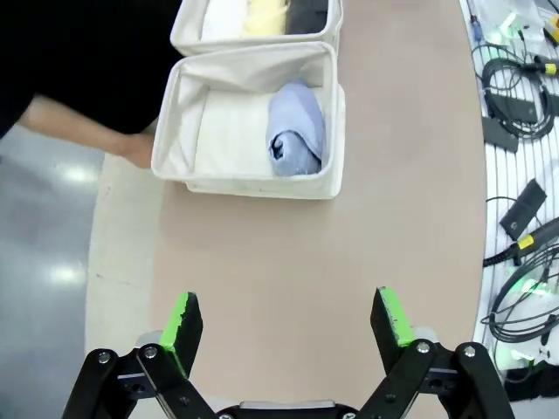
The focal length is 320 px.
1. How far off is point column 293, row 158 from whoever took this picture?
36.3 cm
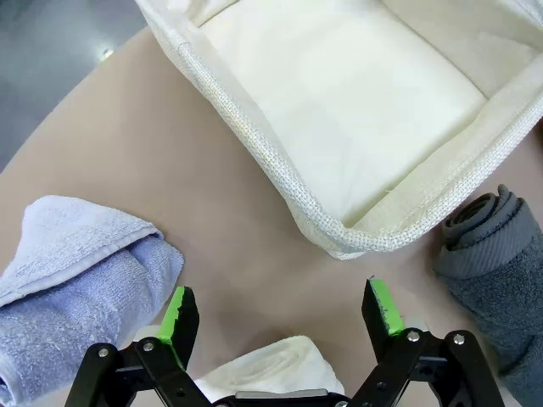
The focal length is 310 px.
2. How far off is point column 418, row 26 from whoever took this picture?
22.9 cm
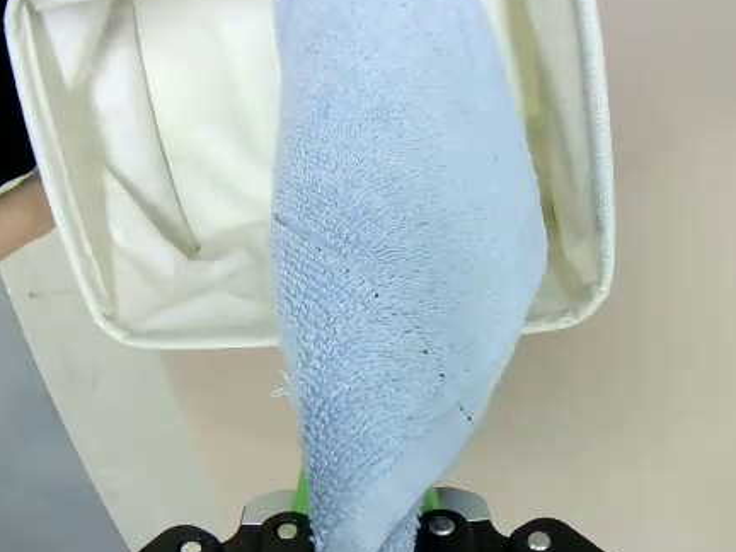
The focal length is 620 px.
3. How far off is point column 159, row 166 from whoever took this picture?
40.0 cm
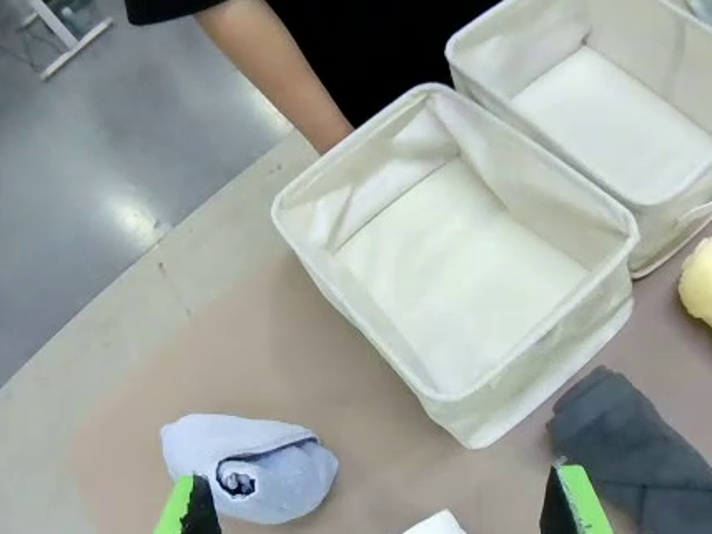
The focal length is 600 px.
4. How far off is point column 213, row 89 from whoever took this picture?
233.3 cm
